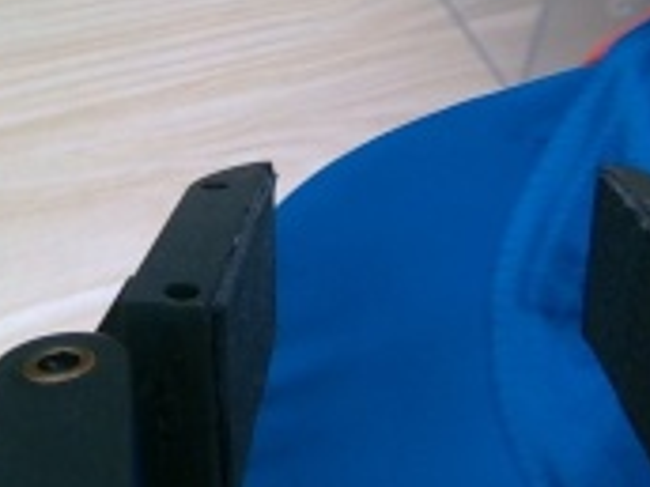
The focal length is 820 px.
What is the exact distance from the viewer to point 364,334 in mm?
171

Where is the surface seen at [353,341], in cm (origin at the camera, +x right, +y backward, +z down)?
(0.6, -17.0, 2.0)

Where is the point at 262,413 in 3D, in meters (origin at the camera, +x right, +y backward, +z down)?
(-0.012, -0.167, 0.034)

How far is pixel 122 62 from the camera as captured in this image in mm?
247

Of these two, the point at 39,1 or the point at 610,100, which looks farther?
the point at 39,1

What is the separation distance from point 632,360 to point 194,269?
0.169 feet

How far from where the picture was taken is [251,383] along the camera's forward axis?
0.296ft

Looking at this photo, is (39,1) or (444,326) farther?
(39,1)

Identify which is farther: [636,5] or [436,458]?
[636,5]

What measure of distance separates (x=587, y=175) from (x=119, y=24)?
152 millimetres

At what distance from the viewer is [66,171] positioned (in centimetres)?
22.2

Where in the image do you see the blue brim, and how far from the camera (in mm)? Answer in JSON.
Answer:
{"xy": [432, 420], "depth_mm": 172}

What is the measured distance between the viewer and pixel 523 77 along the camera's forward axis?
235 millimetres

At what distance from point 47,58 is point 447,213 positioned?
0.137 metres

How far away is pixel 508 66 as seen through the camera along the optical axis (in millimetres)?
252

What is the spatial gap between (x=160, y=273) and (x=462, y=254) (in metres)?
0.107

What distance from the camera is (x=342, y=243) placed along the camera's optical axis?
0.169 meters

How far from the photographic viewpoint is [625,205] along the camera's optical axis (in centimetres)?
9.6
